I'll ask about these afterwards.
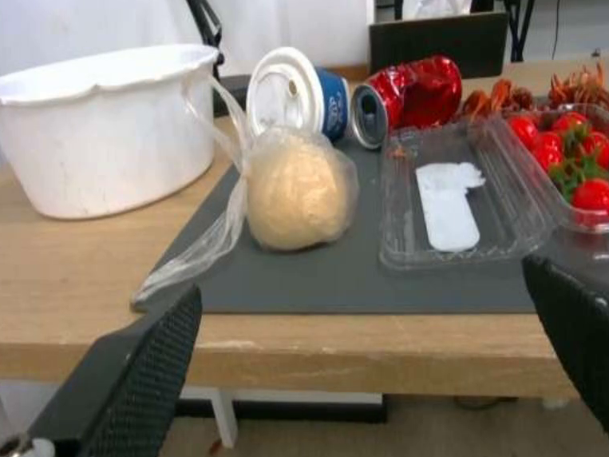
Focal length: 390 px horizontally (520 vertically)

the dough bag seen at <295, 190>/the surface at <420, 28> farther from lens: The surface at <420, 28>
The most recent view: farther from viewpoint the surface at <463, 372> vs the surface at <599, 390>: The surface at <463, 372>
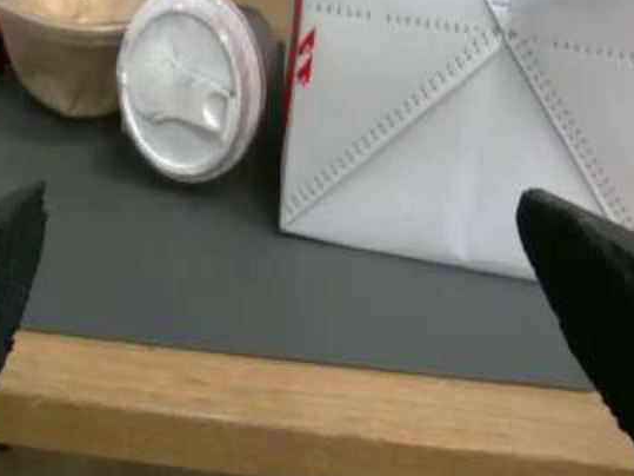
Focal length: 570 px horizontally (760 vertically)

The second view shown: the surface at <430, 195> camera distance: 316 mm
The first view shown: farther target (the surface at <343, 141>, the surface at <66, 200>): The surface at <343, 141>
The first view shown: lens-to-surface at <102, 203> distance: 371 mm
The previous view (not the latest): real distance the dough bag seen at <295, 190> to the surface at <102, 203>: 204 mm
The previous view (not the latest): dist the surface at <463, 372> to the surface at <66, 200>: 352 mm
